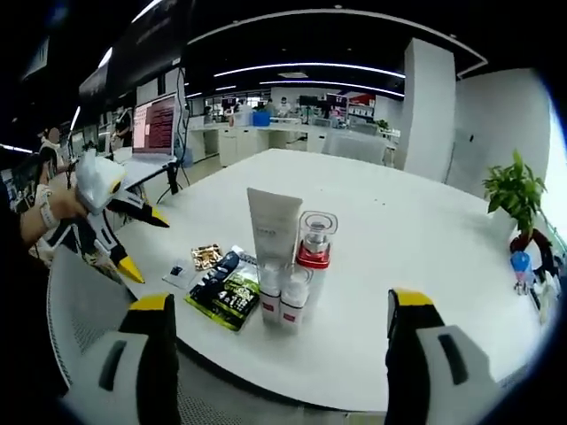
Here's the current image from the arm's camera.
pixel column 151, row 227 depth value ... 43.3 centimeters.
pixel column 266, row 148 to pixel column 405, row 166 dist ... 219.8 centimeters.
depth to pixel column 266, row 148 ... 299.9 centimeters.
pixel column 244, row 235 observed depth ... 41.9 centimeters.
real distance pixel column 217, row 150 to pixel column 228, row 266 ... 388.0 centimeters.
